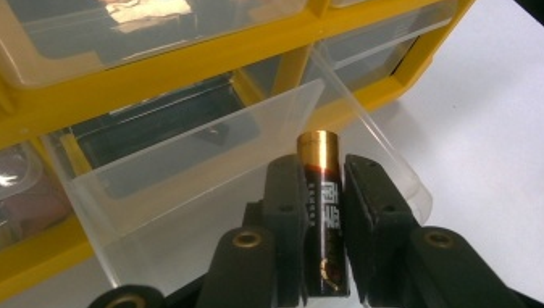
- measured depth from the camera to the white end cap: not in frame
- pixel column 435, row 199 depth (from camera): 265 mm
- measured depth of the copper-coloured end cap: 96 mm
